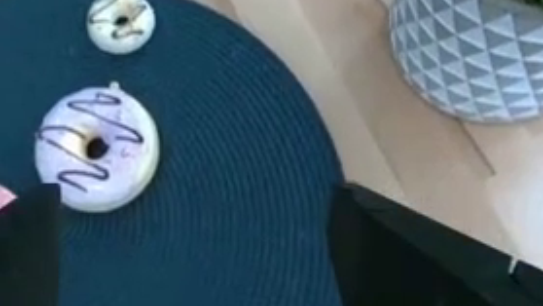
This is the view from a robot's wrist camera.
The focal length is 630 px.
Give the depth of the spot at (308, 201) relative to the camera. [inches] Roughly 16 inches.
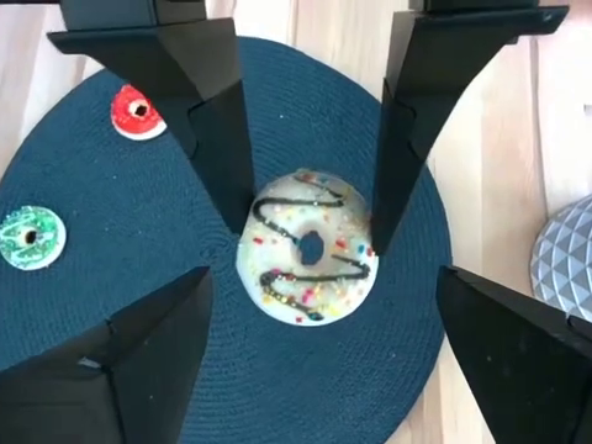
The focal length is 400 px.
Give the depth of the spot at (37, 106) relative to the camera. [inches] Roughly 14 inches.
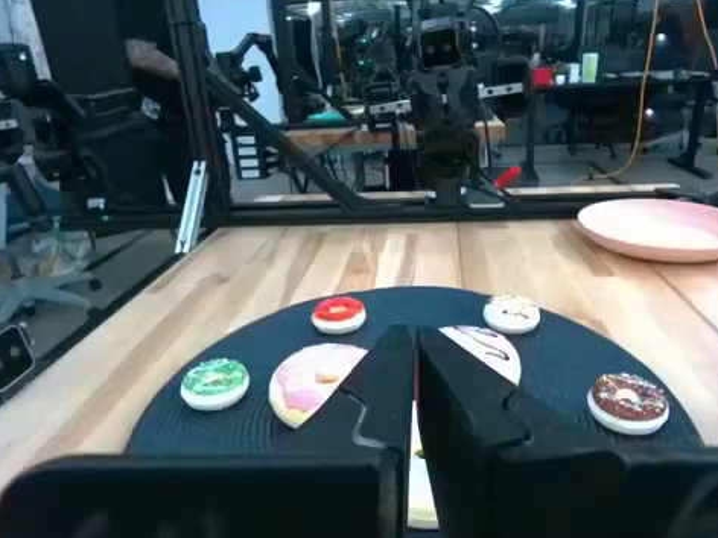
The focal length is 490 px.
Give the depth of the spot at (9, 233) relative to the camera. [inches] Roughly 88 inches.
